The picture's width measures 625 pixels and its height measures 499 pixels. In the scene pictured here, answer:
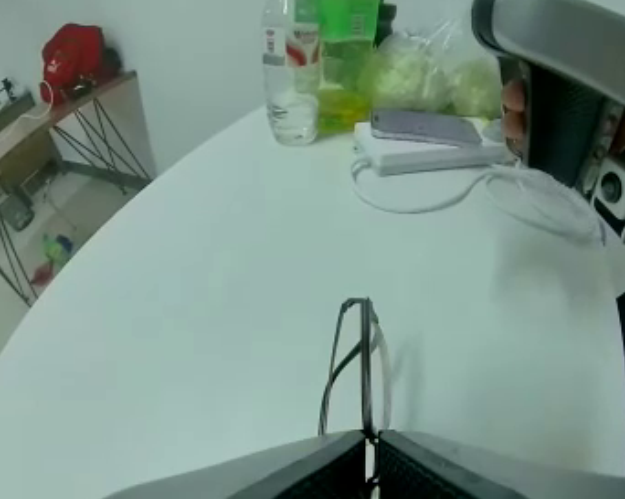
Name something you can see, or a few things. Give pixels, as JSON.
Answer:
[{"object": "glasses", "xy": [348, 353]}]

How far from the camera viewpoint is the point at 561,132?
0.10 m

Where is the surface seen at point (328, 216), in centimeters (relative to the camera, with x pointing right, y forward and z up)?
(1.6, 29.5, 3.5)

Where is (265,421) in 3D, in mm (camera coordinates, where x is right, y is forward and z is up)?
(-35, 165, -113)

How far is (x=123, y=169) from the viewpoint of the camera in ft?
5.32

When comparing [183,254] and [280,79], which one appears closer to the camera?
[183,254]

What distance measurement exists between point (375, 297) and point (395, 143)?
0.21m

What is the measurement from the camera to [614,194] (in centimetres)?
9.5

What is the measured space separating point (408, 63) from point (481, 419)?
1.407 feet

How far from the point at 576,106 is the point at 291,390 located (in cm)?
23.3

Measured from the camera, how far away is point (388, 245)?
262mm

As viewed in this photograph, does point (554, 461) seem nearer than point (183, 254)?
Yes

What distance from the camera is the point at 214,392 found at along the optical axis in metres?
0.18

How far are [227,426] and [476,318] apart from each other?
8.34 inches

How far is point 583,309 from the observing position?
0.20 m

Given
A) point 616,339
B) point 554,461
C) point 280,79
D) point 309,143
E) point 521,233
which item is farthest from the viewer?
point 309,143

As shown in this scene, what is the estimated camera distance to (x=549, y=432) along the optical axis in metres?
0.13

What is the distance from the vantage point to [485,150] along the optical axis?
0.34 m
